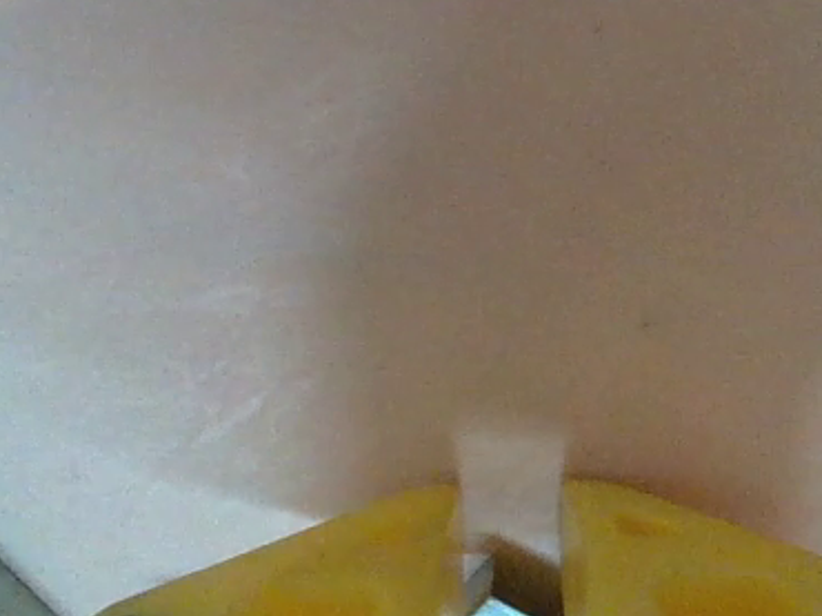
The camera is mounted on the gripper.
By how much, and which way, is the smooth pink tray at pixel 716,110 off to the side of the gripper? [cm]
1.6 right
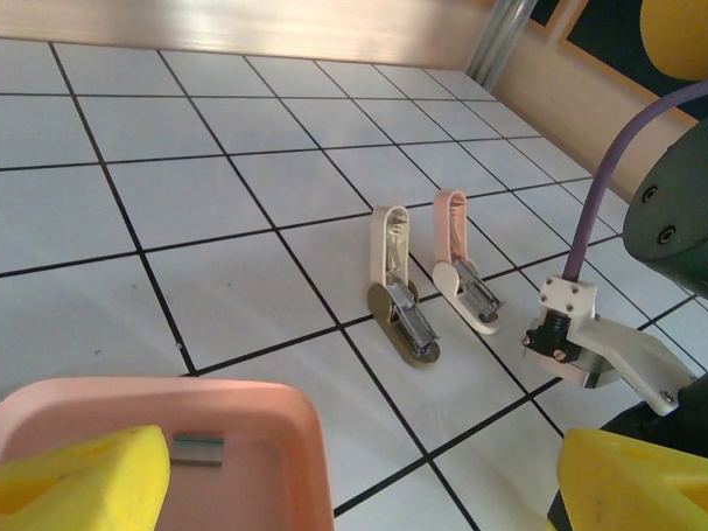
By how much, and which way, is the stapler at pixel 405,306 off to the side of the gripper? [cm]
3.0 right
